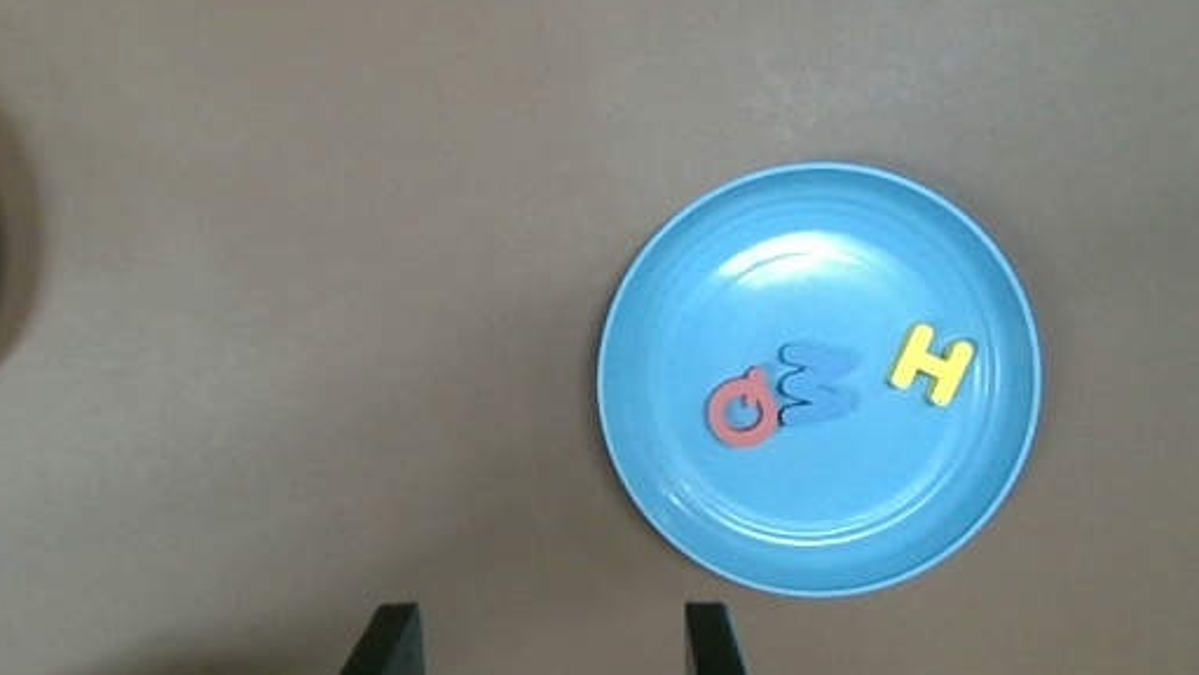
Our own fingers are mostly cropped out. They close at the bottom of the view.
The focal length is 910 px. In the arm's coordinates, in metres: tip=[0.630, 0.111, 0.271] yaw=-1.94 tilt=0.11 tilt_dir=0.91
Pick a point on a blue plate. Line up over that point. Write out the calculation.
Blue plate: at (823, 369)
Where the gripper would land: (640, 392)
Offset right in the picture ≈ 0.085 m
Offset up in the picture ≈ 0.009 m
Picture right, in the arm's axes = (cos(yaw), sin(yaw)) = (cos(-1.94), sin(-1.94)) = (-0.361, -0.933)
Picture up, in the arm's axes = (-sin(yaw), cos(yaw)) = (0.933, -0.361)
Move = offset right × picture right + offset up × picture up = 0.085 × (-0.361, -0.933) + 0.009 × (0.933, -0.361) = (-0.022, -0.083) m
New position = tip + move = (0.630, 0.111) + (-0.022, -0.083) = (0.608, 0.028) m
Length of the move = √((-0.022)² + (-0.083)²) = 0.086 m
Lined up to begin with (within 0.02 m)? 0.086 ≥ 0.02, so no
